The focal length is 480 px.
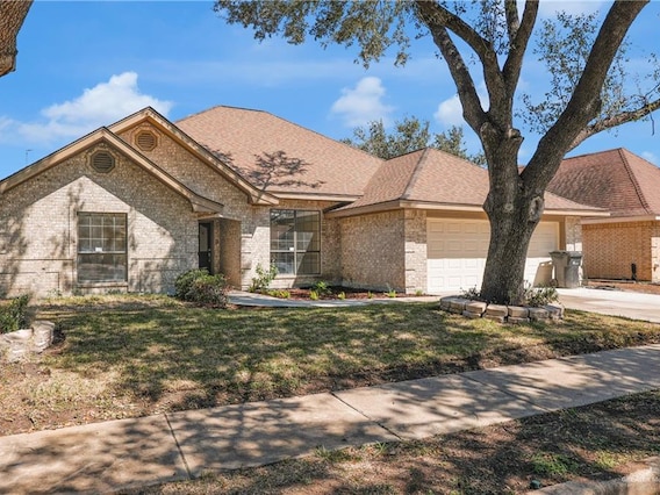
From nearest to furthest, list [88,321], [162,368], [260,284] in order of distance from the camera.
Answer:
[162,368] < [88,321] < [260,284]

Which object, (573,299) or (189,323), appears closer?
(189,323)

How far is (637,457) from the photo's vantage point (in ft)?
12.9

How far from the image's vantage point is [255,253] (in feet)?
51.9

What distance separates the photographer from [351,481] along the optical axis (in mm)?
3404

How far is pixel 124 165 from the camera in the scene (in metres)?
12.7

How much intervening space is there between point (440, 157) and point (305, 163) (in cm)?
513

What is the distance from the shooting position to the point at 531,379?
6006 mm

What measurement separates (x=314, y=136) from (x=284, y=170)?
4.07 metres

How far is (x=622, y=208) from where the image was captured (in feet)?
67.2

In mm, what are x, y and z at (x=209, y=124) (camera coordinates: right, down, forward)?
(-4778, -4865, 18930)

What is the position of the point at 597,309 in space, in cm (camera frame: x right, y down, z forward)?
(634, 147, 1157)

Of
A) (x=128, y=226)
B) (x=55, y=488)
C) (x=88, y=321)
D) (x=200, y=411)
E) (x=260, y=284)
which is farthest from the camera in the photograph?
(x=260, y=284)

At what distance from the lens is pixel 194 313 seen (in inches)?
380

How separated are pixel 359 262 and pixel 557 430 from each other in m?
12.3

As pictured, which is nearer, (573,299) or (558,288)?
(573,299)

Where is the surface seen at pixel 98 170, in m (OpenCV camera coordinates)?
(-6.08, -2.03, 12.43)

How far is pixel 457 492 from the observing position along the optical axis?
10.9 ft

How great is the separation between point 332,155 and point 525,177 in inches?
446

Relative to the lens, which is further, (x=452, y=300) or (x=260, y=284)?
(x=260, y=284)

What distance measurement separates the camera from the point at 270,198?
15263mm

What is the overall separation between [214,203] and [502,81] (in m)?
8.07

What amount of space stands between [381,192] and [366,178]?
8.08ft
